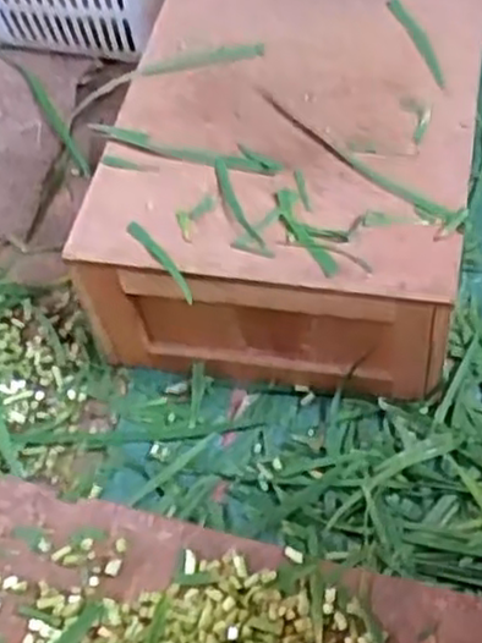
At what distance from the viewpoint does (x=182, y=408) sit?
0.686m

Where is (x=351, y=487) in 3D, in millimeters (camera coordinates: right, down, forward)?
(80, 120, 618)

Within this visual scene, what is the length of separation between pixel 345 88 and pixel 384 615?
0.432 metres

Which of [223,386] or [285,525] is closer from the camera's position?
[285,525]

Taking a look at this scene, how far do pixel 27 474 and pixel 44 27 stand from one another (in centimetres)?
50.0

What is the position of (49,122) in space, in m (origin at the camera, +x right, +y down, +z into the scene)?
(-0.184, -0.192, 0.906)

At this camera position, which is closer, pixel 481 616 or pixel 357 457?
pixel 481 616

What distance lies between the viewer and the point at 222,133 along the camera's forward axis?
0.674 meters

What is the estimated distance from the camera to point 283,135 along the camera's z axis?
0.663m

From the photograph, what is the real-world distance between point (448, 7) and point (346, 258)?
27.2 centimetres

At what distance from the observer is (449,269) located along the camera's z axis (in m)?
0.573

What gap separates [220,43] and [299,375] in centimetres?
28.4

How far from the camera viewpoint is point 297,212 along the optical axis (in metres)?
0.618

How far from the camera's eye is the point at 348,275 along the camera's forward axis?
0.582m

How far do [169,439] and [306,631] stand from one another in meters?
0.272

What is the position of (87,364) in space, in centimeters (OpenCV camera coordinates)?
(-12.2, 3.7, 72.2)

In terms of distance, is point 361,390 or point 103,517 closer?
point 103,517

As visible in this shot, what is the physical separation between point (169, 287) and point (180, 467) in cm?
13.9

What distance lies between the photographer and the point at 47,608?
0.449 m

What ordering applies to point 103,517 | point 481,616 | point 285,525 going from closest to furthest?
point 481,616, point 103,517, point 285,525

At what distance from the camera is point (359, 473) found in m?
0.623

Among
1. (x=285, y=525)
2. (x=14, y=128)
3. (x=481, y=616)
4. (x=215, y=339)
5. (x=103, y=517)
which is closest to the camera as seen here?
(x=481, y=616)

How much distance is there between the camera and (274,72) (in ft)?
2.375
